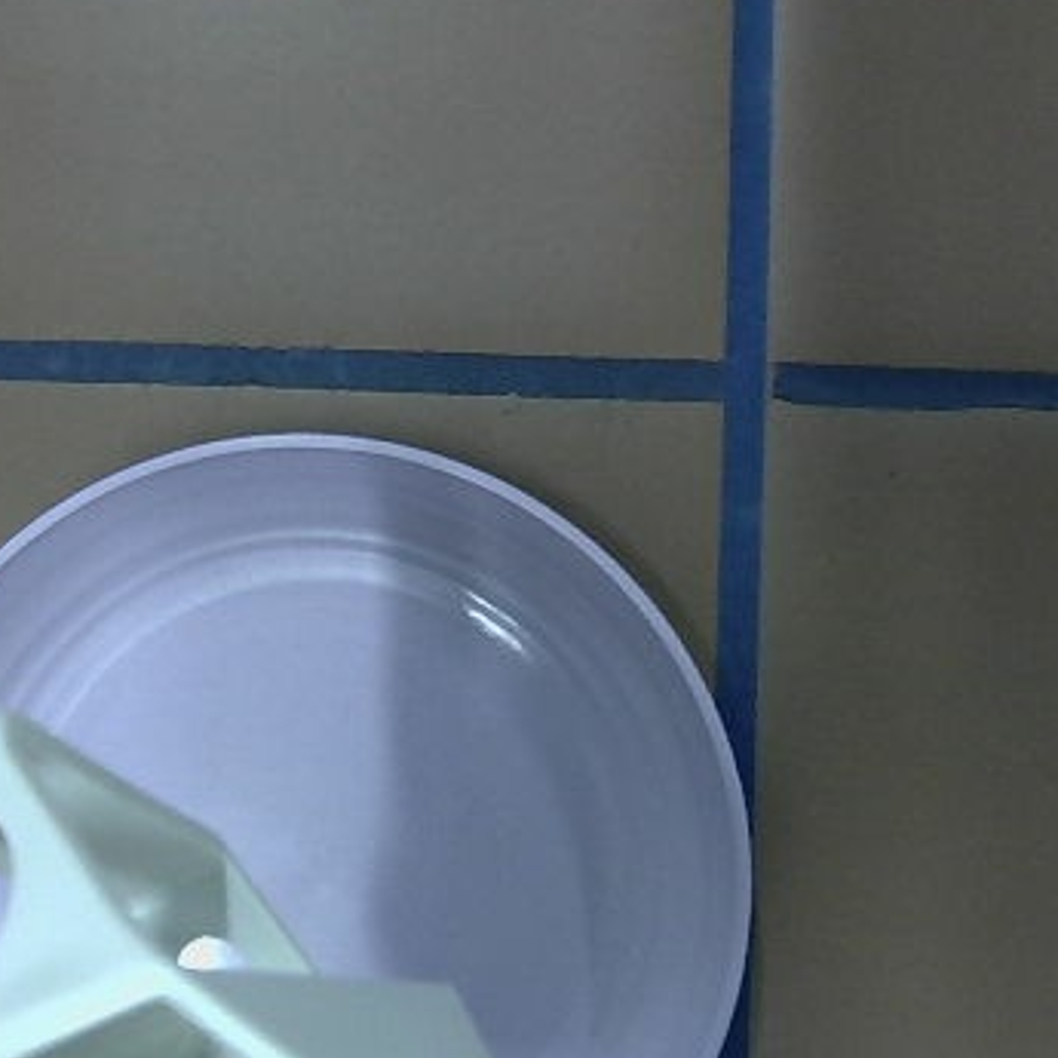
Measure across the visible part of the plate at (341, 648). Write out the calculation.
Actual span: about 18.4 cm
Edges: (32, 525), (741, 957)
Apparent span = sqrt((741 - 32)^2 + (957 - 525)^2) = 830 px
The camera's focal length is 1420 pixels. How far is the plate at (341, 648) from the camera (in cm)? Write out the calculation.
Distance from the camera = focal length * actual span / apparent span = 1420 * 18.4 / 830 = 31.5 cm
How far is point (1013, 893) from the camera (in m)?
0.34
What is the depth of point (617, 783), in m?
0.33
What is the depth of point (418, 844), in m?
0.33
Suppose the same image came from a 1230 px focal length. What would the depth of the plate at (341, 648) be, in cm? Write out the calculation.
Distance from the camera = focal length * actual span / apparent span = 1230 * 18.4 / 830 = 27.3 cm
